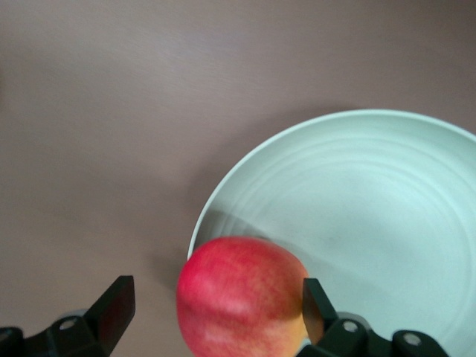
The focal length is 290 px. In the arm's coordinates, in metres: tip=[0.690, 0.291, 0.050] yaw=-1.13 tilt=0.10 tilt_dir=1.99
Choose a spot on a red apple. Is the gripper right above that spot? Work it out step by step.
Red apple: pixel (241, 297)
Spot straight below the gripper: (220, 284)
Error right in the image: about 0.013 m
Error up in the image: about 0.002 m
Image right, in the arm's axes = (cos(yaw), sin(yaw)) = (cos(-1.13), sin(-1.13)) = (0.427, -0.904)
Image up, in the arm's axes = (-sin(yaw), cos(yaw)) = (0.904, 0.427)
Move = error right * image right + error up * image up = 0.013 * (0.427, -0.904) + 0.002 * (0.904, 0.427) = (0.007, -0.011) m
Goal = tip + move = (0.690, 0.291) + (0.007, -0.011) = (0.697, 0.280) m
Length of the move = sqrt(0.007^2 + (-0.011)^2) = 0.013 m
Lined up (within 0.02 m)? 0.013 < 0.02, so yes
